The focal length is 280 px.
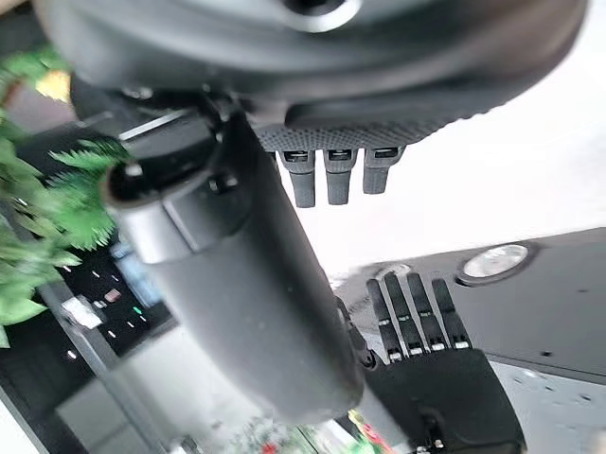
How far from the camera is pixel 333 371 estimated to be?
0.092 metres

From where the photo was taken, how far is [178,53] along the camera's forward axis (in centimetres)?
4.4

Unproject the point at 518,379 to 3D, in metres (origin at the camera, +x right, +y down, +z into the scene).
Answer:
(0.325, 0.216, 0.420)

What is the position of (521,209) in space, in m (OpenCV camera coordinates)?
(0.489, -0.056, 0.628)

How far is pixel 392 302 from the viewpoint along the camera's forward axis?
1.004 feet

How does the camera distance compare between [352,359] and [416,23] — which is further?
[352,359]

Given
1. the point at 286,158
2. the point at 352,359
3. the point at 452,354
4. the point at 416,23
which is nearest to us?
the point at 416,23

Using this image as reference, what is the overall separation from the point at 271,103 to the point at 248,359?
65mm

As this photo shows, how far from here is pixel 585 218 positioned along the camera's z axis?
546 millimetres

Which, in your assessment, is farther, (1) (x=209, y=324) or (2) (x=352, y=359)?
(2) (x=352, y=359)

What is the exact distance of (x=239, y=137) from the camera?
61 mm

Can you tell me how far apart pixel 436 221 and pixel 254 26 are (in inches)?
34.55

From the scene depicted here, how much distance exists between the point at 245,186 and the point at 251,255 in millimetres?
16

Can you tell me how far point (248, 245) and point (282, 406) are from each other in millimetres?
60

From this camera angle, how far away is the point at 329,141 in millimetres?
96

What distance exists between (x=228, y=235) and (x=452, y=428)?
0.259 m

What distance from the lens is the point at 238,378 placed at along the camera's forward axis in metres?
0.083

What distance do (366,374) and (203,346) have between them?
7.70 inches

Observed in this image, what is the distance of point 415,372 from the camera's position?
0.258 metres

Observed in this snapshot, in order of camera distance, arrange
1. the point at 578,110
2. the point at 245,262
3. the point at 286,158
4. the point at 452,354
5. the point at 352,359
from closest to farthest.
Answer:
the point at 245,262 < the point at 352,359 < the point at 286,158 < the point at 452,354 < the point at 578,110

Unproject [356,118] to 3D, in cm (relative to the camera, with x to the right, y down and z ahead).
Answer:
(1.3, -2.6, 6.4)

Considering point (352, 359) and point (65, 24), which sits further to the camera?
point (352, 359)

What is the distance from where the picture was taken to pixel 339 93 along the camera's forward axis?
0.053 meters
